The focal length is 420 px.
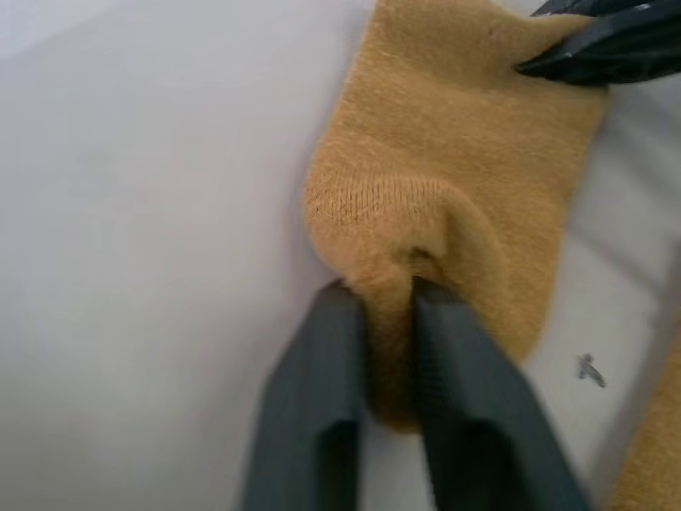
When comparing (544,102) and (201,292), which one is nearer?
(201,292)

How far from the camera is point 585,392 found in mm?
110

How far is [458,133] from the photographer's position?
0.439ft

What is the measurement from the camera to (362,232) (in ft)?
0.308

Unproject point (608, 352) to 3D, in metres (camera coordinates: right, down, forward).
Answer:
(0.075, 0.027, 0.116)

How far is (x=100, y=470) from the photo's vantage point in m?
0.081

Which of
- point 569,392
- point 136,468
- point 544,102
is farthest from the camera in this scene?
point 544,102

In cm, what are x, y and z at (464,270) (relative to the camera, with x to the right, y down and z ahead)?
(3.0, 0.3, 10.1)

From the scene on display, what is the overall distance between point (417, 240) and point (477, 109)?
0.071 meters

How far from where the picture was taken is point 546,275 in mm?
116

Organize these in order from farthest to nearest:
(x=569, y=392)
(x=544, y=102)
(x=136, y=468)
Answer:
(x=544, y=102), (x=569, y=392), (x=136, y=468)

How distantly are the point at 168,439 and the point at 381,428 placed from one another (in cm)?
4.3

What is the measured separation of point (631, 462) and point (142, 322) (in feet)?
0.409

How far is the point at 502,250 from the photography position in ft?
0.369

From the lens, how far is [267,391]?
0.066 metres

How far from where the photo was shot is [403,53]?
0.143 m

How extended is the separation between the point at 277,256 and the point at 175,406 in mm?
41

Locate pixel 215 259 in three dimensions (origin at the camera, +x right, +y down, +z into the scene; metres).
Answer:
(-0.031, 0.000, 0.105)

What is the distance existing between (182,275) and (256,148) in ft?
0.146

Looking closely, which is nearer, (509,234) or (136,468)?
(136,468)

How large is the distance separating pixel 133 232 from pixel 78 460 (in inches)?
2.07

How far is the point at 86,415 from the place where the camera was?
85mm

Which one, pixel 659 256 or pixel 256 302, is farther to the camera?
pixel 659 256
